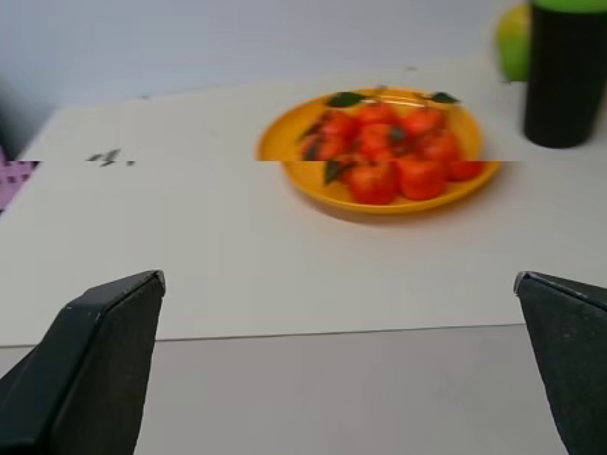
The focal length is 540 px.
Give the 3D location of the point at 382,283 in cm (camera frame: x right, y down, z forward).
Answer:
(5.5, 3.9, 37.0)

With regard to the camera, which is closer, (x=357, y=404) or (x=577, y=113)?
(x=357, y=404)

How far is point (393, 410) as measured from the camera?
0.29 m

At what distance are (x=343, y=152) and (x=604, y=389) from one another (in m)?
0.38

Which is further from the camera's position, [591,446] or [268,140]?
[268,140]

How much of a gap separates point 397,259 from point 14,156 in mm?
565

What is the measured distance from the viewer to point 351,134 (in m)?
0.47

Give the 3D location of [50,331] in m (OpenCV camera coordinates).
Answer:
(-0.035, 0.014, 0.072)

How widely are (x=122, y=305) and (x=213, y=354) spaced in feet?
0.89

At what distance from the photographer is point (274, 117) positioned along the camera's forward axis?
0.58m

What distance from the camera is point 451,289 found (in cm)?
35.8

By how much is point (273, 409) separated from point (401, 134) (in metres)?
0.25

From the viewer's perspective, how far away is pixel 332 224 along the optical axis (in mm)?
428

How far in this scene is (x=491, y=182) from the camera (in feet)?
1.46

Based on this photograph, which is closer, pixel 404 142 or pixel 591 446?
pixel 591 446

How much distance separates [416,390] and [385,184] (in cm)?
17.5

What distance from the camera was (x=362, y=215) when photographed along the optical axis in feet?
1.42

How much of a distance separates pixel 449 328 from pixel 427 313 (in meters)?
0.02

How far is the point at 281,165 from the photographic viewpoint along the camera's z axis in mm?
501

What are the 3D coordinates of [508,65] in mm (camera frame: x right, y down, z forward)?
(210, -166, 558)

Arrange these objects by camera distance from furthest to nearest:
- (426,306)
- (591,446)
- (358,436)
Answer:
1. (426,306)
2. (358,436)
3. (591,446)

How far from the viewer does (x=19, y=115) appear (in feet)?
2.32

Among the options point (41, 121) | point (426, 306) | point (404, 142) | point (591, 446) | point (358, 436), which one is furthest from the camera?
point (41, 121)
